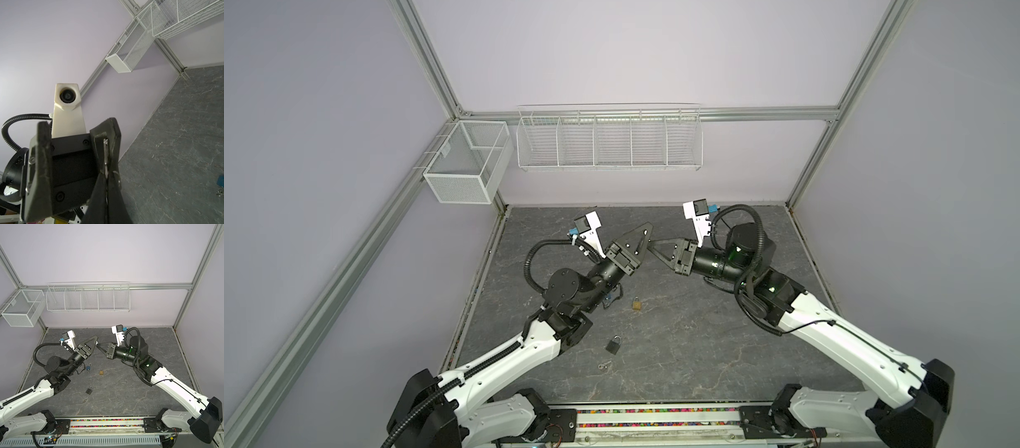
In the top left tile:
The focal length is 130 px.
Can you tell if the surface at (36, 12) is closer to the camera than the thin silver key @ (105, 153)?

no

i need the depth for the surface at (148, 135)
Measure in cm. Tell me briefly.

From the viewpoint of this photo, the surface at (148, 135) is 66.1 cm away.

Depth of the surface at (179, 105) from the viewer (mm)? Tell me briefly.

The range from the camera to the surface at (179, 105) is 616 mm.

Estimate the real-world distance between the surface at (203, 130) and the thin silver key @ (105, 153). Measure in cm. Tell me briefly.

Between the surface at (203, 130) and the thin silver key @ (105, 153), the distance is 49.4 cm.

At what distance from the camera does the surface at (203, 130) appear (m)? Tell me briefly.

The distance between the lens and the surface at (203, 130) is 0.464 m.

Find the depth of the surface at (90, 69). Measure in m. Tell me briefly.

The estimated depth of the surface at (90, 69) from the camera is 0.632 m.

